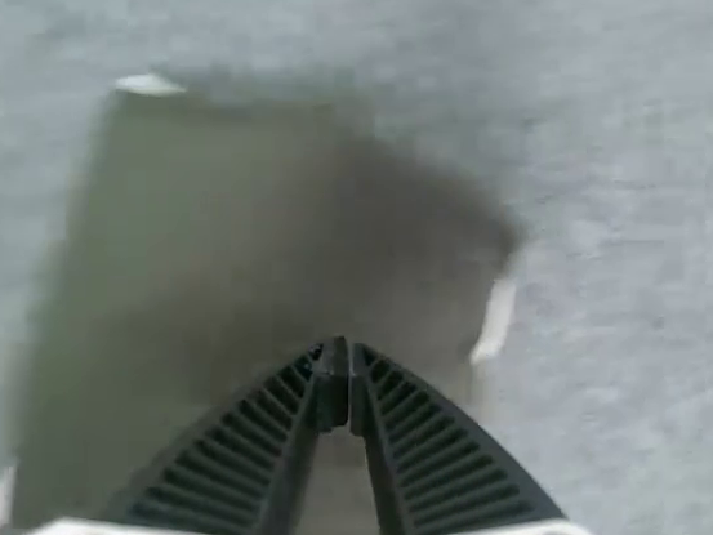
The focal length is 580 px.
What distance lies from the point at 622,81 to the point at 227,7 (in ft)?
0.595

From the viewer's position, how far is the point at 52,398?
0.680 feet

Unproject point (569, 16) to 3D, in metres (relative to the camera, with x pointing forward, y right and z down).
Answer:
(0.260, 0.097, -0.115)

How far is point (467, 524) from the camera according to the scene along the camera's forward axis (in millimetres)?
82

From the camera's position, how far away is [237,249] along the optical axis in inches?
8.69

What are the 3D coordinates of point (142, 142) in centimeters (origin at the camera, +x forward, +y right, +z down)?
(21.2, -7.6, -4.5)

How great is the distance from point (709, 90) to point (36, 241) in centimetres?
30.8

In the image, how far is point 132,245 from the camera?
212 millimetres

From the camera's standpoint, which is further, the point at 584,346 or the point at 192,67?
the point at 584,346

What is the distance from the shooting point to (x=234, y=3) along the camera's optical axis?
21.9cm

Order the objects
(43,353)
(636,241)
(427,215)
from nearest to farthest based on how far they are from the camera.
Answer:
(43,353) → (427,215) → (636,241)

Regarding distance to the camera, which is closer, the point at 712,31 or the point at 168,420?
the point at 168,420

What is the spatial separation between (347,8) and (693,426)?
0.257 m

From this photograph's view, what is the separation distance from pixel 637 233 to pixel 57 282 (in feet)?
0.813

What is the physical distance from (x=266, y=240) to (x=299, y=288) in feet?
0.074

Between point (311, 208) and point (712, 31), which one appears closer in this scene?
point (311, 208)

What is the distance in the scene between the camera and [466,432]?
0.100 m

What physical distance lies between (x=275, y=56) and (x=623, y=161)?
0.168 meters

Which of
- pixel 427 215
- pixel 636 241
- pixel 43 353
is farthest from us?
pixel 636 241

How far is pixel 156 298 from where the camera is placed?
21.4 cm

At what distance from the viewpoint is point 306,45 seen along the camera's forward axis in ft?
0.745

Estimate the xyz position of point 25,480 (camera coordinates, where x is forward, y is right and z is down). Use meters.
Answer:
(0.206, -0.113, 0.073)

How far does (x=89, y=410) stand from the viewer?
0.690ft
